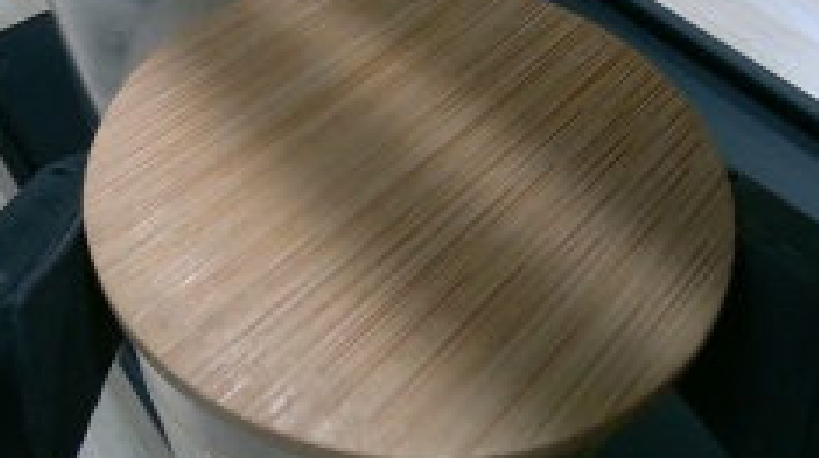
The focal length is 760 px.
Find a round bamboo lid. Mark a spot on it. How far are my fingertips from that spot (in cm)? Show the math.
Where the fingertips would meet: pixel (370, 188), depth ≈ 11.2 cm
Round bamboo lid: pixel (411, 204), depth ≈ 7.3 cm
Forward = object depth − fingertip depth = 7.3 − 11.2 = -3.9 cm
Right of the fingertips ≈ 0.1 cm
Down from the fingertips ≈ -0.1 cm
Total distance = √(forward² + right² + down²) = √((-3.9)² + 0.1² + (-0.1)²) = 3.9 cm
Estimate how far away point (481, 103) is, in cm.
8.3
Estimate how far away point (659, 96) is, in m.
0.084
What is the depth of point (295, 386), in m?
0.061
